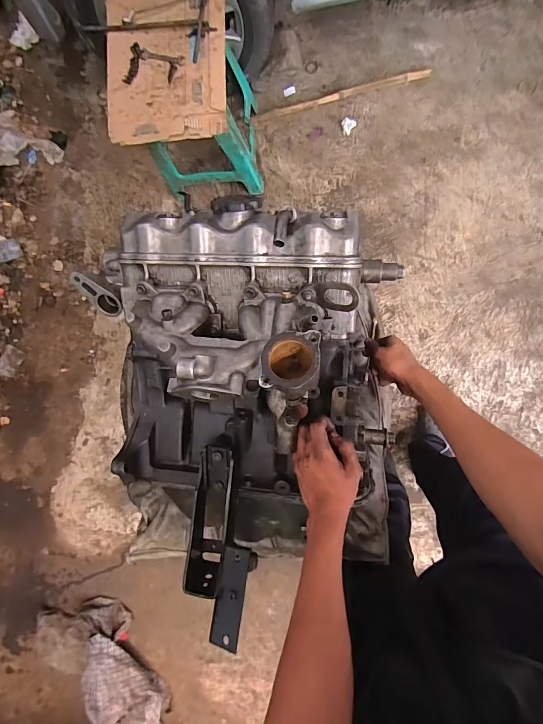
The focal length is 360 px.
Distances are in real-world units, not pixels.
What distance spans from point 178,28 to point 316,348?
0.912m

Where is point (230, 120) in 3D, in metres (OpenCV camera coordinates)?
(-0.113, -0.670, 1.008)

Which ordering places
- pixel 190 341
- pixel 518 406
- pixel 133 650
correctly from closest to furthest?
1. pixel 190 341
2. pixel 518 406
3. pixel 133 650

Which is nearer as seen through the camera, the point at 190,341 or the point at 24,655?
the point at 190,341

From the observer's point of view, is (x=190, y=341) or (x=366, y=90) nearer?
(x=190, y=341)

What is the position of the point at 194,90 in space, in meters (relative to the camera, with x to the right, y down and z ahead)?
(-0.176, -0.621, 0.831)

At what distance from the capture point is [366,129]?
3.978 ft

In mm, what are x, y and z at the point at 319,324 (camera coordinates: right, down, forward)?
(59, -47, 454)

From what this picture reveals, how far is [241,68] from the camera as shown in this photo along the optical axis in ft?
3.633

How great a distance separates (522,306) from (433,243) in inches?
13.14

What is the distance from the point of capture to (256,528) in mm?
576

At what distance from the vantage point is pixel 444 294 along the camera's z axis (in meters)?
1.174

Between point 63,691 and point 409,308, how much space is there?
1856 millimetres

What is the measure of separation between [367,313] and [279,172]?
0.819 metres

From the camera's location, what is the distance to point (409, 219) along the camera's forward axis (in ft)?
3.917

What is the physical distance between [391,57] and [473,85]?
278mm

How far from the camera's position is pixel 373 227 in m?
1.218

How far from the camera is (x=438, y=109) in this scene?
1.173 m

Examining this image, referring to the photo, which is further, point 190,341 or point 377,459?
point 377,459

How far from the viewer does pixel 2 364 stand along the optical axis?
1.354 meters

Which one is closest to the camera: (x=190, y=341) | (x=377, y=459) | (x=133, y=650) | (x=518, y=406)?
(x=190, y=341)

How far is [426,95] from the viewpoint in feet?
3.852

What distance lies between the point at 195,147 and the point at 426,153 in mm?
803
